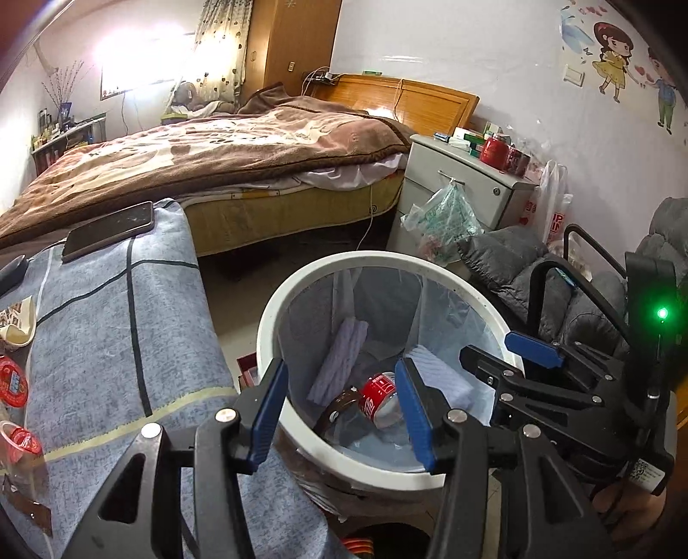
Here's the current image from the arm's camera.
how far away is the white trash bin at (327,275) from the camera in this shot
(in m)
0.271 metres
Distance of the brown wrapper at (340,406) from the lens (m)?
0.272 metres
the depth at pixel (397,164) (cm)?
84.0 centimetres
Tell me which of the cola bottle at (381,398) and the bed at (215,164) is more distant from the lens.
the bed
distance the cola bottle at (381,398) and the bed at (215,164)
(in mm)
716 millimetres
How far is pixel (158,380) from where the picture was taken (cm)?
14.7 centimetres
